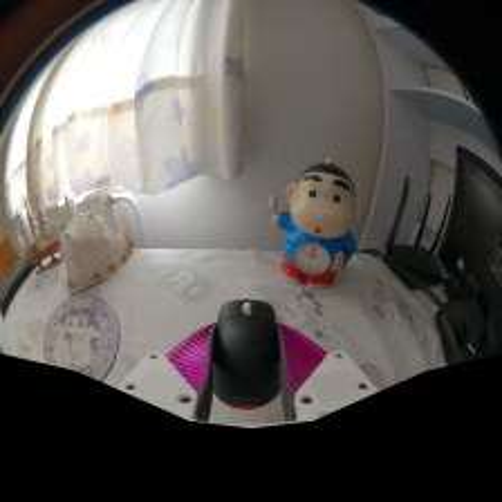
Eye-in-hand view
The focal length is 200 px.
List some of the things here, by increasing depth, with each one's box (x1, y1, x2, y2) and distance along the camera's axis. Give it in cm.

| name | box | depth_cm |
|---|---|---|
| cartoon boy figurine | [271, 159, 361, 287] | 26.1 |
| white fabric cover | [2, 249, 444, 424] | 32.3 |

